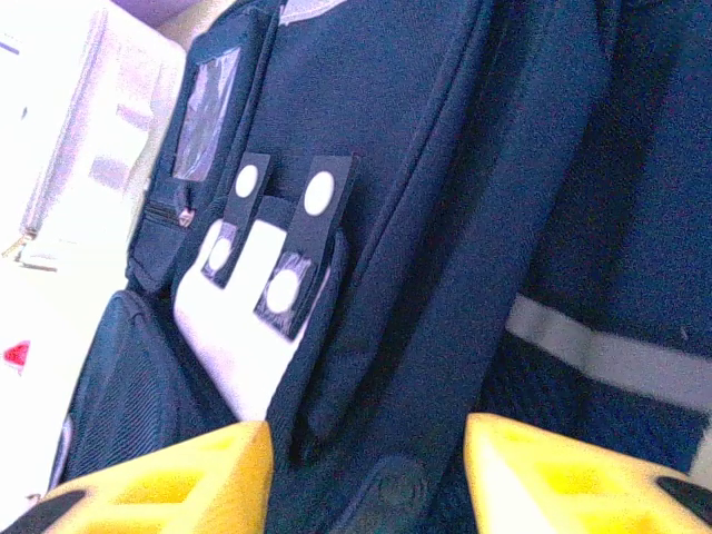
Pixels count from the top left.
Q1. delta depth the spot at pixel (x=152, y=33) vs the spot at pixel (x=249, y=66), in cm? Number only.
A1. 18.7

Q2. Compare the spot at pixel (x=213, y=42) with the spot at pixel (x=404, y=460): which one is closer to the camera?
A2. spot at pixel (x=404, y=460)

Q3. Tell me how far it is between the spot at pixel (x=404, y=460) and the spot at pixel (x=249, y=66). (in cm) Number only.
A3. 19.9

